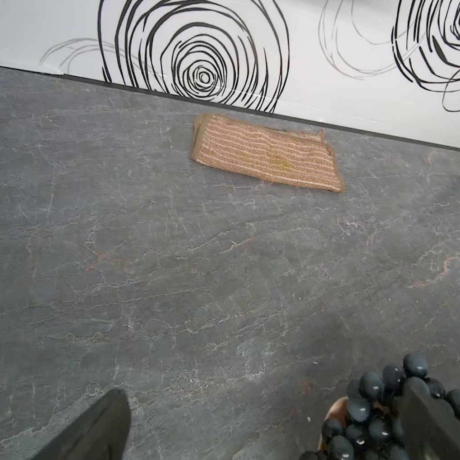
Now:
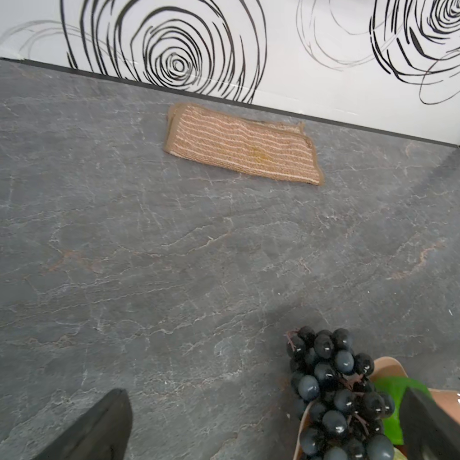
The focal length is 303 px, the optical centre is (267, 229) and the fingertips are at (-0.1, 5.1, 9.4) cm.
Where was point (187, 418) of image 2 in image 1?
[211, 416]
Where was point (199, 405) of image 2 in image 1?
[222, 403]
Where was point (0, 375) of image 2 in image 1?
[41, 366]
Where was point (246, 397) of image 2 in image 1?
[267, 398]
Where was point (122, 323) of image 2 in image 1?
[151, 321]
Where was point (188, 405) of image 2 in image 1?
[212, 403]
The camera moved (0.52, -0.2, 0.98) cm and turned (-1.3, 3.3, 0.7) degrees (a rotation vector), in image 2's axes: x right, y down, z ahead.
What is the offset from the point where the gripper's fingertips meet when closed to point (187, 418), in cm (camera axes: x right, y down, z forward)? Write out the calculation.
Same point in image 1: (211, 416)
Lens distortion: small
Without the rotation = (211, 416) rotated by (1.3, -3.3, -0.7) degrees = (196, 410)
Parallax in x = 196 - 187 = 9 px, too small to triangulate
Depth ≈ 27.2 cm
Right of the camera ≈ -7.1 cm
Down from the camera ≈ 15.9 cm
From the fingertips = (right, down, depth) - fingertips = (-7.1, 15.9, 27.2) - (-0.1, 5.1, 9.4) = (-7.0, 10.8, 17.8) cm
Would closing now pinch that exact spot? no
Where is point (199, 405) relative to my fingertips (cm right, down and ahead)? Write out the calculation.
Same point in image 1: (222, 403)
Lens distortion: small
Without the rotation = (222, 403) rotated by (1.3, -3.3, -0.7) degrees = (207, 396)
Parallax in y = 396 - 405 = -9 px, too small to triangulate
Depth ≈ 28.1 cm
Right of the camera ≈ -6.3 cm
Down from the camera ≈ 15.2 cm
From the fingertips = (right, down, depth) - fingertips = (-6.3, 15.2, 28.1) - (-0.1, 5.1, 9.4) = (-6.2, 10.1, 18.7) cm
Would closing now pinch that exact spot? no
